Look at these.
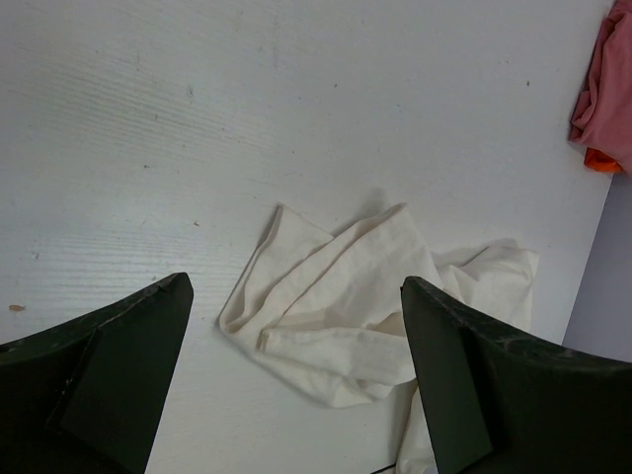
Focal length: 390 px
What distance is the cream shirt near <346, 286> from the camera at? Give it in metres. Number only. 0.324
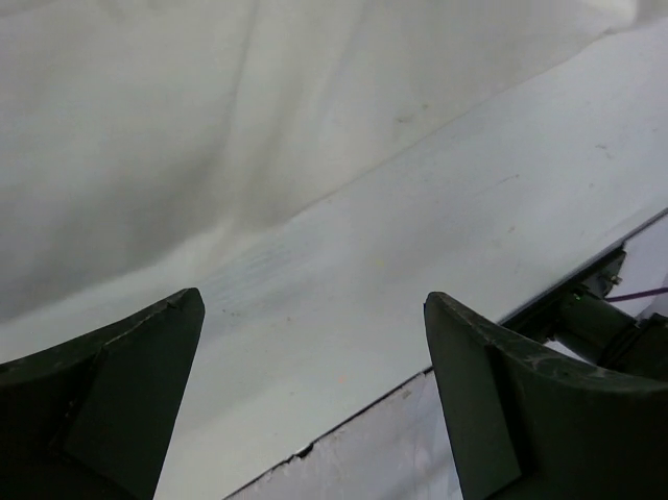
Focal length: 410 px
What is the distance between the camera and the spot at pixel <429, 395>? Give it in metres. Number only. 0.380
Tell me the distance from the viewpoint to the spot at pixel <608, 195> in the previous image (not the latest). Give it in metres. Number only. 0.731
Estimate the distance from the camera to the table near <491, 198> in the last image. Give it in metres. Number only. 0.276
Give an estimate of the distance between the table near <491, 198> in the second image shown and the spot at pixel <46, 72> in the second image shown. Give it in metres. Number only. 0.250
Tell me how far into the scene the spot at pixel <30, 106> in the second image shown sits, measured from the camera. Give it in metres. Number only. 0.122
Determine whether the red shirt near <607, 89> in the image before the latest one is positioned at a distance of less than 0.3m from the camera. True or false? False.
